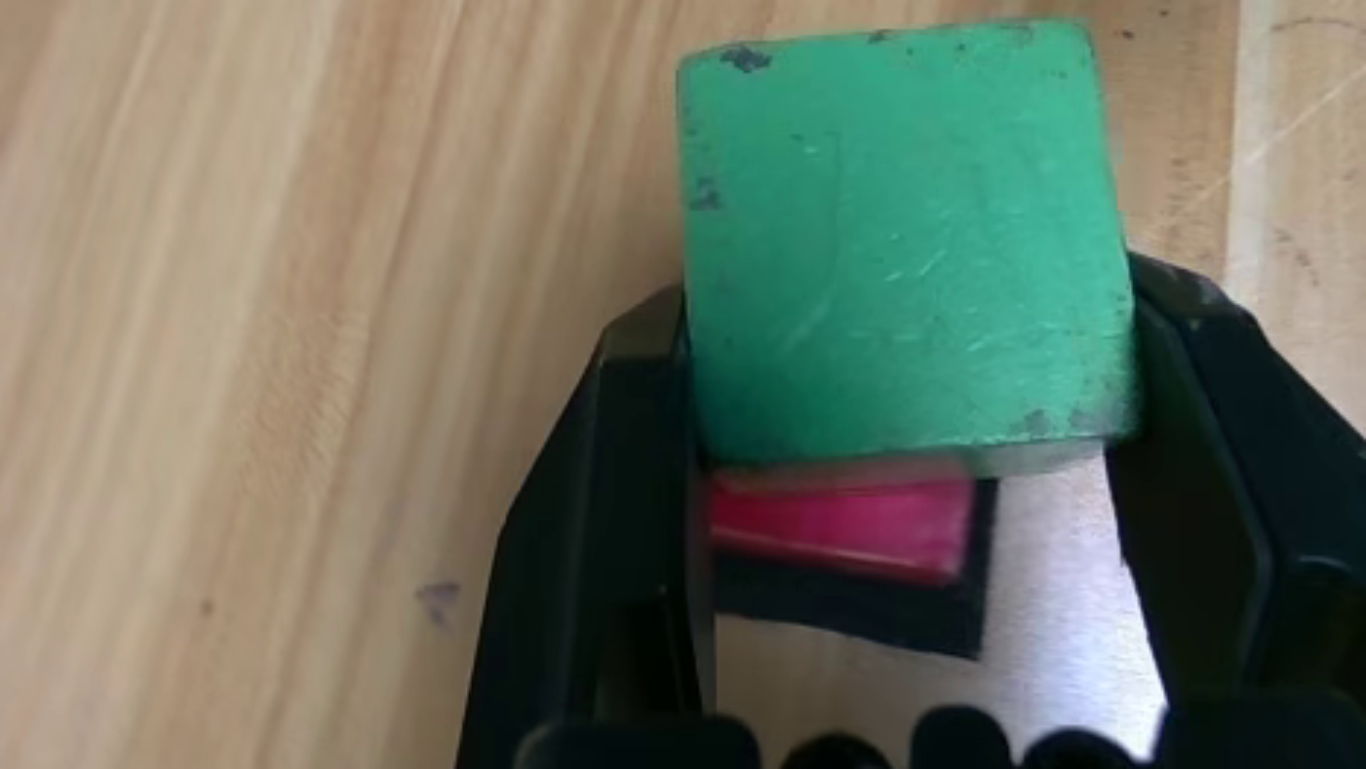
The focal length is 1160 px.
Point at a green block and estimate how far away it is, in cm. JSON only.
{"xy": [908, 288], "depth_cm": 10.9}
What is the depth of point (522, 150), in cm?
20.3
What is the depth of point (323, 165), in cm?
20.5
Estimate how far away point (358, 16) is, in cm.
21.4
